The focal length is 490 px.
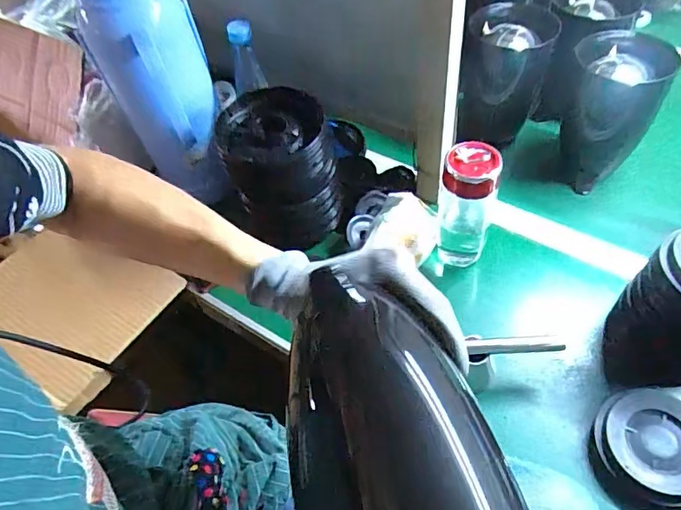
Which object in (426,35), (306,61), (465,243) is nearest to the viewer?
(465,243)

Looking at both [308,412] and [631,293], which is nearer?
[308,412]

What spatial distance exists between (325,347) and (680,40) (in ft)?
3.93

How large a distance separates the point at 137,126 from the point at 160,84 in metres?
0.11

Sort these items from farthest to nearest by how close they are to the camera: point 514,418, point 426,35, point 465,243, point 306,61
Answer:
1. point 306,61
2. point 426,35
3. point 465,243
4. point 514,418

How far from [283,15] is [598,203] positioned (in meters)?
0.57

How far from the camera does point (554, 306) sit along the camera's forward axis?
66.3 cm

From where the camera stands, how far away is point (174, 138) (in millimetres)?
700

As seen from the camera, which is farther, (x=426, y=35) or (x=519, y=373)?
(x=426, y=35)

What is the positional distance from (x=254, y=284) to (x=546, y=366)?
0.40 meters

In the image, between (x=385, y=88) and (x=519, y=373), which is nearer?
(x=519, y=373)

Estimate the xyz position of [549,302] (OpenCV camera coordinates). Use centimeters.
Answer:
(29.2, 6.7, 66.8)

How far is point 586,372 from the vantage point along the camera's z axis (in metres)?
0.58

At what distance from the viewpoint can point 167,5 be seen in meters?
0.62

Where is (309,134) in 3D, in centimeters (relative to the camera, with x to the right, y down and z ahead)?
(-3.7, -14.7, 62.0)

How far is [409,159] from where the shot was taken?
85.1cm

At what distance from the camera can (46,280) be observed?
78.7 centimetres

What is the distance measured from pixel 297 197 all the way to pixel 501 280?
0.31m

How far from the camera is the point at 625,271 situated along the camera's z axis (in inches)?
27.73

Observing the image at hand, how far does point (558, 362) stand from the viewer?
1.919 feet

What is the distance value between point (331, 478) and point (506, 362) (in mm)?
317

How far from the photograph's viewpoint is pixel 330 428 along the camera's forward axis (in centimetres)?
35.1

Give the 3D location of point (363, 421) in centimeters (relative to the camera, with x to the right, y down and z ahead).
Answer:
(1.7, 12.0, 34.6)
